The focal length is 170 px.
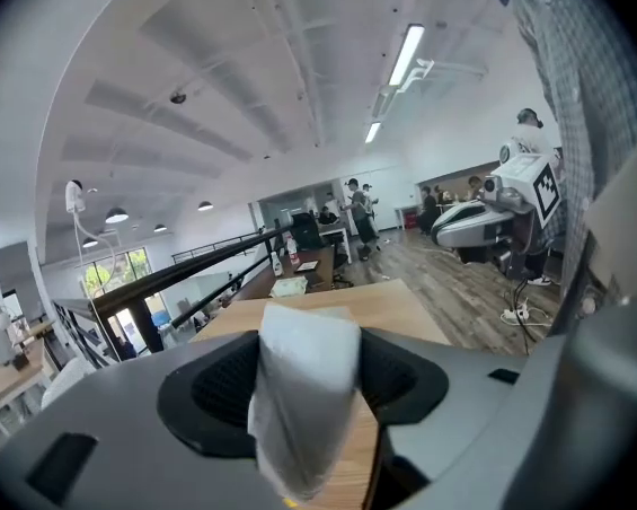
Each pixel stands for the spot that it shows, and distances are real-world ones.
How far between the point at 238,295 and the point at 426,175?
201.96 inches

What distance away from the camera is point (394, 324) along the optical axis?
427mm

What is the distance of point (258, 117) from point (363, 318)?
14.436 ft

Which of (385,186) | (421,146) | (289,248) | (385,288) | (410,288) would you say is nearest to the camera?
(385,288)

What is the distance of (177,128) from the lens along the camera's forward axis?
2280mm

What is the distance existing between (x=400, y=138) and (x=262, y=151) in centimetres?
449.8

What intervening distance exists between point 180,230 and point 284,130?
17.124ft

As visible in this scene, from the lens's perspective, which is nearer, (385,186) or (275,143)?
(275,143)

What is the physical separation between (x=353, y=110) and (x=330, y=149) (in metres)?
1.570

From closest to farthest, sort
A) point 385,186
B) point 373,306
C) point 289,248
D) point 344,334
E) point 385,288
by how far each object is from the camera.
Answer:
1. point 344,334
2. point 373,306
3. point 385,288
4. point 289,248
5. point 385,186

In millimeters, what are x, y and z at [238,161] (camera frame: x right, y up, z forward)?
(-2737, 3219, 5015)

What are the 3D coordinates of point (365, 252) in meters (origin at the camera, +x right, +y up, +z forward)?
(0.988, 0.055, 3.495)

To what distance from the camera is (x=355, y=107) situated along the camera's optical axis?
10.560 ft

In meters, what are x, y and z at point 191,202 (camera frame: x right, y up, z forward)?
(-4.972, 2.034, 5.452)

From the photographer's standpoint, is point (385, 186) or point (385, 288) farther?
point (385, 186)

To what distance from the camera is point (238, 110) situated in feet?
7.798

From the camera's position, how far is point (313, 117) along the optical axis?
10.506 feet

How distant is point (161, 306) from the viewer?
4.599 m

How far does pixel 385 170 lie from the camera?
15.653 feet

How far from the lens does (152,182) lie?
344.9 centimetres

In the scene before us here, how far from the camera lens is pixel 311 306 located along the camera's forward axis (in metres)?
0.626

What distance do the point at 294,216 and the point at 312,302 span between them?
6.274 ft

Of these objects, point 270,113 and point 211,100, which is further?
point 270,113
